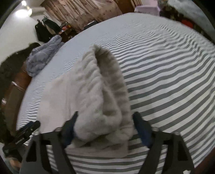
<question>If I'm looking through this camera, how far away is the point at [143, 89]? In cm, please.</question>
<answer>14.7 cm.</answer>
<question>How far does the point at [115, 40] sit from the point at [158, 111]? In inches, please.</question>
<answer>12.6 in.</answer>
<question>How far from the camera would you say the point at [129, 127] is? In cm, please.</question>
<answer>9.2 cm.</answer>
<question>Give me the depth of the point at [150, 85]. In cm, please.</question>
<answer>14.5 cm.</answer>
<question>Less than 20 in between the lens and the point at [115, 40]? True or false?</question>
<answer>True.</answer>
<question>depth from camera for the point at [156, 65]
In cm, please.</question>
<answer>15.8 cm.</answer>
